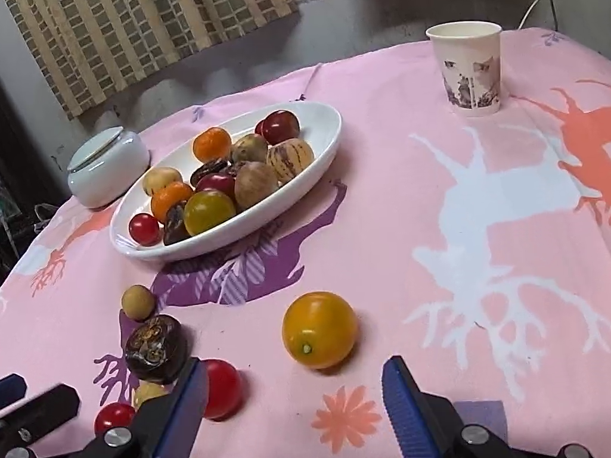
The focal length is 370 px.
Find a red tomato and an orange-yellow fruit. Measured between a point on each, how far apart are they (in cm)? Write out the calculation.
Red tomato: at (222, 389), depth ≈ 17.6 cm
Orange-yellow fruit: at (318, 330), depth ≈ 16.6 cm
Gap in the image plane ≈ 5.8 cm
Depth gap = 17.6 - 16.6 = 1.0 cm
Straight-line distance = sqrt(gap in the image plane^2 + depth gap^2) = sqrt(5.8^2 + 1.0^2) = 5.9 cm
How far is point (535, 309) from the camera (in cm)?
15.6
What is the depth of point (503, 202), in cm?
21.1
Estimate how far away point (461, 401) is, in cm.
14.5
